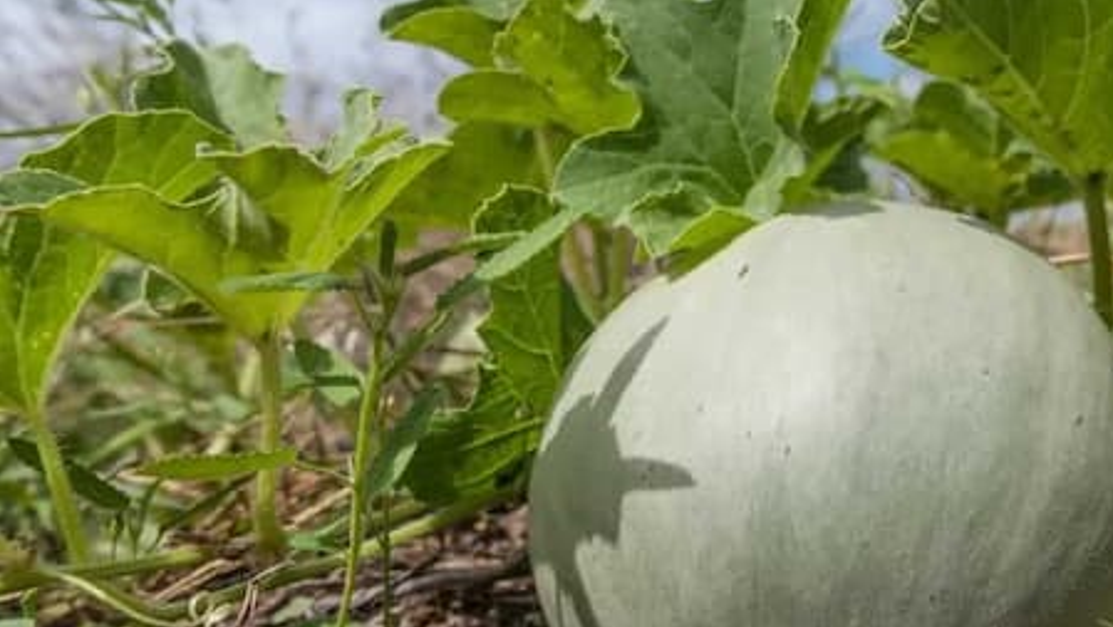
- Range to the vine leaf at pixel 246,211 (centimetres)?
- 70 centimetres
- Range to the melon stem at pixel 1099,246 (centimetres)?
- 83 centimetres
- Range to the pale green melon at pixel 844,506 (centimetres)?
- 66 centimetres
